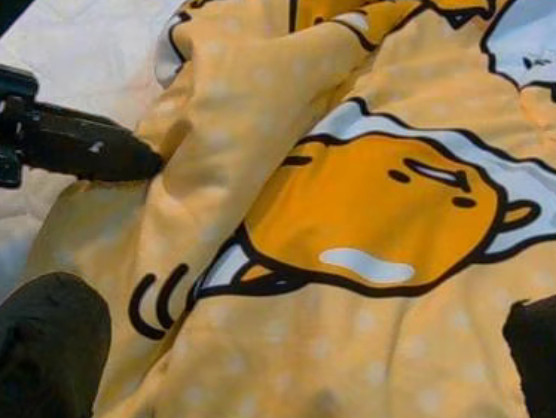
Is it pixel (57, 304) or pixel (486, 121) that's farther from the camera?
Pixel (486, 121)
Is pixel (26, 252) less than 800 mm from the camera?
Yes
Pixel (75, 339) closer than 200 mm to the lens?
Yes
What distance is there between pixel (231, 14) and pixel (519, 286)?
Roughly 233 mm
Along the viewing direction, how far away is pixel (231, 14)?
Roughly 381 mm
